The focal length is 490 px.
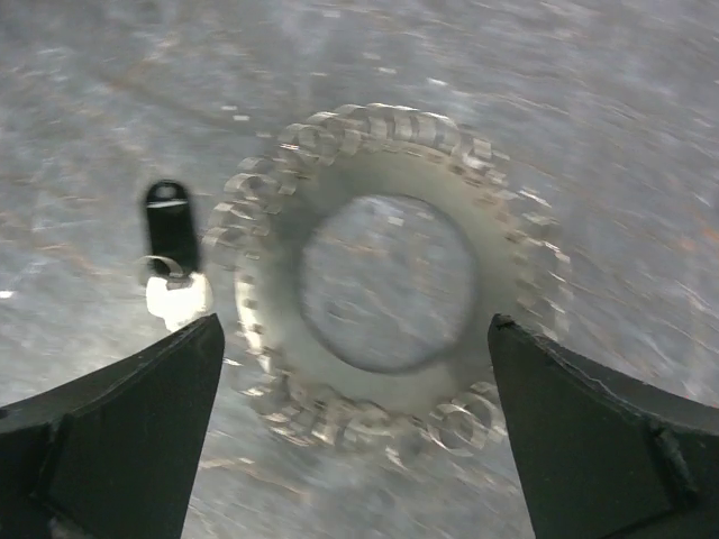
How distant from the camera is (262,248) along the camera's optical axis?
0.228 m

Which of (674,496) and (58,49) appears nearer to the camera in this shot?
(674,496)

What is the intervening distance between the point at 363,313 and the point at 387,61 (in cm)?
12.9

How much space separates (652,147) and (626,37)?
6.3 centimetres

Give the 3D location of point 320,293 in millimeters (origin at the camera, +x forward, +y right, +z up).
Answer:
(229, -18, -11)

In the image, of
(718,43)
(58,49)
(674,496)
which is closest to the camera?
(674,496)

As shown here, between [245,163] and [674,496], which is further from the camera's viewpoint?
[245,163]

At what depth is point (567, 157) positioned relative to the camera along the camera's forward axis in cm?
25.3

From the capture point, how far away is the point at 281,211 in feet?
0.758

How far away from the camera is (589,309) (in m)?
0.244

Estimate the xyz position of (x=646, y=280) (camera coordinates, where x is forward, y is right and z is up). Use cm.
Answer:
(25.0, 14.9, -0.6)

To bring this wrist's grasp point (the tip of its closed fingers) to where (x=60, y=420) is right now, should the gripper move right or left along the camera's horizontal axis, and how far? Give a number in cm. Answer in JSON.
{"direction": "left", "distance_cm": 4.4}

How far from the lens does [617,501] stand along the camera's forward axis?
0.077 metres

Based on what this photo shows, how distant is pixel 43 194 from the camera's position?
21.9 centimetres

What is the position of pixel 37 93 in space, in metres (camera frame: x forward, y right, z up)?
(0.224, -0.149, 0.082)

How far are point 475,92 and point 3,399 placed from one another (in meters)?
0.263

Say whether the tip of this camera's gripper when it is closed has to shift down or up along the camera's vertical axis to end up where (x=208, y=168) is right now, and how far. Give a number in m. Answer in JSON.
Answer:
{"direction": "up", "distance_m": 0.065}

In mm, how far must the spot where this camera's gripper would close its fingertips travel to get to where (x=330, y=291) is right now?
81

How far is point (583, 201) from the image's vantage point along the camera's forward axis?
0.822 ft

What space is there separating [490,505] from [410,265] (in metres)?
0.119

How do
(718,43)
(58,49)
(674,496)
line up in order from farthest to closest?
(718,43)
(58,49)
(674,496)

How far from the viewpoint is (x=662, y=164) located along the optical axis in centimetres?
25.9

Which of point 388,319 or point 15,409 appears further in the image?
point 388,319

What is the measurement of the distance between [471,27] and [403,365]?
17.9cm

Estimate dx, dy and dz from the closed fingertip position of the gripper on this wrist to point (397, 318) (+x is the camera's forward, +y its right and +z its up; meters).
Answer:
(0.082, 0.019, -0.006)

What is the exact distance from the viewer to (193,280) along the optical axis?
0.222m
